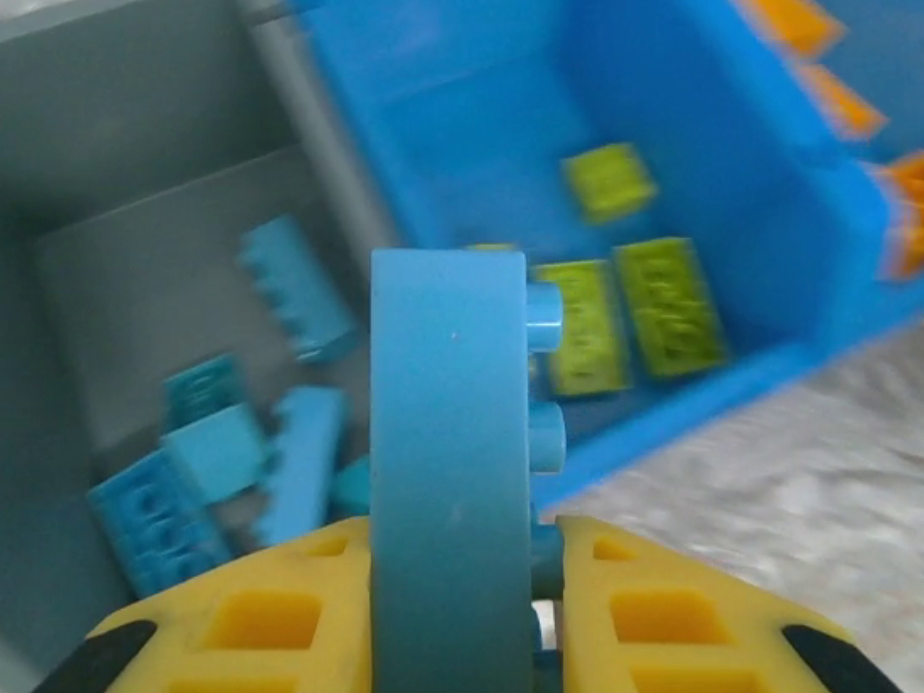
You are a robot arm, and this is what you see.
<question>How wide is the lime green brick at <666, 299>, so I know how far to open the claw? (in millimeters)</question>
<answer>Around 38 millimeters across.</answer>
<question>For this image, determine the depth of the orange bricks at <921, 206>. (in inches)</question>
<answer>I'd say 12.9 inches.</answer>
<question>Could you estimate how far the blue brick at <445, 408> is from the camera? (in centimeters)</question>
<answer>Around 7.6 centimeters.</answer>
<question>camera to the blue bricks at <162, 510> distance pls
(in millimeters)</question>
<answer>Looks like 261 millimeters.</answer>
